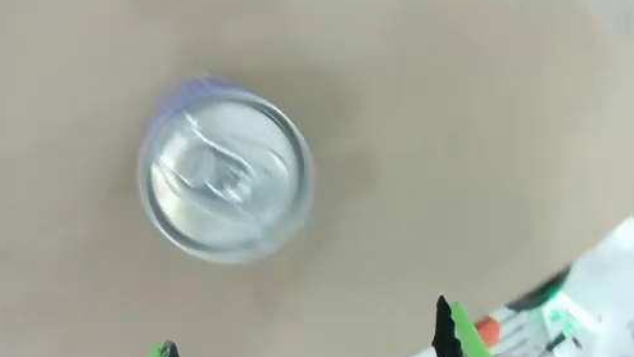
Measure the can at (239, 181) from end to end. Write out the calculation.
Actual span ≈ 5.6 cm
Edges: (146, 136), (306, 215)
Span in the image = sqrt((306 - 146)^2 + (215 - 136)^2) = 178 px
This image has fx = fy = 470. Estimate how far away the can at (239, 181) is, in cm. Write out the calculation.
Distance = focal length * actual span / span in the image = 470 * 5.6 / 178 = 14.8 cm
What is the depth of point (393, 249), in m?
0.320
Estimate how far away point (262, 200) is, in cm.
14.5
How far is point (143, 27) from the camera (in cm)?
23.7
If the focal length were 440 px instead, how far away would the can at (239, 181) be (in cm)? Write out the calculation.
Distance = focal length * actual span / span in the image = 440 * 5.6 / 178 = 13.8 cm
